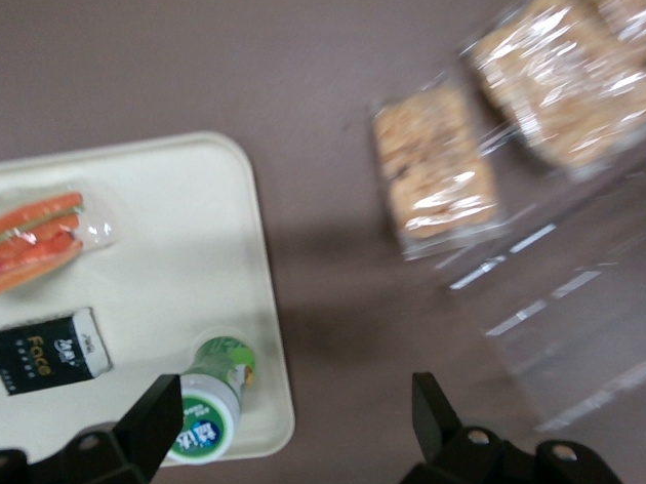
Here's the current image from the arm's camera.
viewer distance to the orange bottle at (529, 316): orange bottle not visible
large flat cream-beige plastic tray pixel: (188, 231)
distance between the spot at (51, 318) and the small cylindrical green gum bottle at (210, 411): 7in
range to the spot at (21, 382): 12in
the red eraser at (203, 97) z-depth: not in this picture
